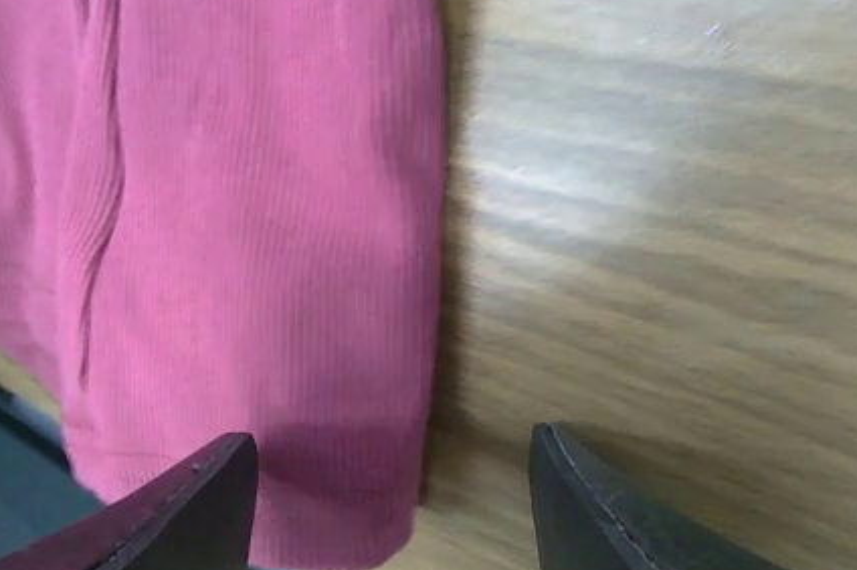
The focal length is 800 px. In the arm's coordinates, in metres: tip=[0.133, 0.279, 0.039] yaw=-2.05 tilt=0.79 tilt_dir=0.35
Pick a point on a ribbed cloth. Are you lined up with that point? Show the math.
Ribbed cloth: pixel (176, 57)
Going straight down, the gripper lands at: (409, 439)
Error right in the picture ≈ -0.052 m
Error up in the picture ≈ 0.069 m
Picture right, in the arm's axes = (cos(yaw), sin(yaw)) = (cos(-2.05), sin(-2.05)) = (-0.461, -0.887)
Picture up, in the arm's axes = (-sin(yaw), cos(yaw)) = (0.887, -0.461)
Move = error right × picture right + error up × picture up = -0.052 × (-0.461, -0.887) + 0.069 × (0.887, -0.461) = (0.085, 0.014) m
Target = tip + move = (0.133, 0.279) + (0.085, 0.014) = (0.218, 0.293) m
Distance to move = √(0.085² + 0.014²) = 0.086 m
Lined up (within 0.02 m)? 0.086 ≥ 0.02, so no
